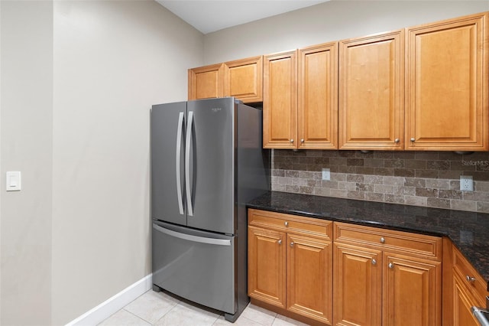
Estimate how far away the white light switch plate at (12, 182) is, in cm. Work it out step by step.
Endpoints: (13, 171), (13, 191)
True span: about 13.7 cm
Span in pixels = 191 - 171 = 20 px
Focal length: about 240 px
Depth = focal length * true span / span in pixels = 240 * 13.7 / 20 = 164.4 cm
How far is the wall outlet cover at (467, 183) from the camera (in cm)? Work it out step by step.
Endpoints: (466, 175), (466, 191)
True span: about 12.6 cm
Span in pixels = 191 - 175 = 16 px
Depth = focal length * true span / span in pixels = 240 * 12.6 / 16 = 189.0 cm
